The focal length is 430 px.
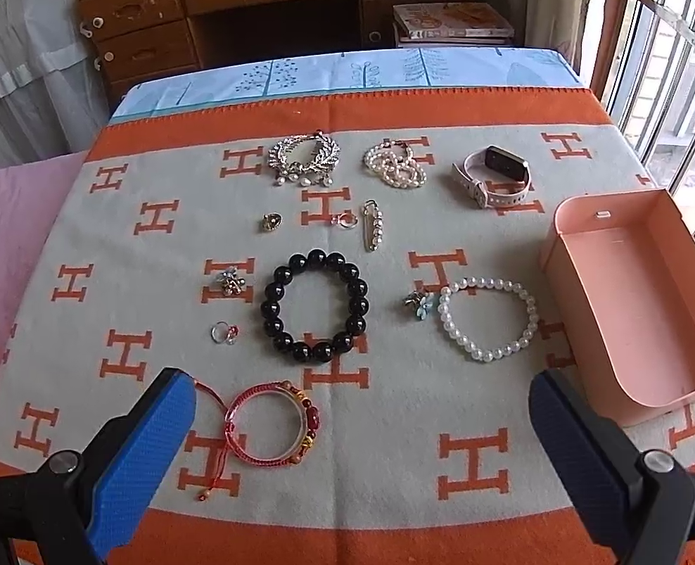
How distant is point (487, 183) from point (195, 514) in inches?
14.60

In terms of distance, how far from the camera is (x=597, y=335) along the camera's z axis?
9.72 inches

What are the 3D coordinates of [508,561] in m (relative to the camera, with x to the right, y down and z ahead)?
(0.097, 0.177, 0.215)

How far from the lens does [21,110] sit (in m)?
1.085

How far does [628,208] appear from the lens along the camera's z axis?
31.7 centimetres

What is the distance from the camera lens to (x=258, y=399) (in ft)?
0.967

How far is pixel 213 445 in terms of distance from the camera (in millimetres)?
278

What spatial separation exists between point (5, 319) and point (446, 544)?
64.8cm

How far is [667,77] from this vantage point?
0.652 metres

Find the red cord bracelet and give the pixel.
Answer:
[270, 425]

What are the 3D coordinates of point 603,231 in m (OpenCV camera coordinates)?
(0.228, -0.041, 0.337)

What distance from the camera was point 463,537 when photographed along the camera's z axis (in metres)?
0.229

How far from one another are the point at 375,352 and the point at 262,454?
108 mm

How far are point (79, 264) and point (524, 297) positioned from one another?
41.6 centimetres

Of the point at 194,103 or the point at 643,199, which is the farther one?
the point at 194,103

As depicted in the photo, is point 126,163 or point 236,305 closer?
point 236,305

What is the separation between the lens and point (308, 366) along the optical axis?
1.004 ft

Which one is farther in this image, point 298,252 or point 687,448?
point 298,252
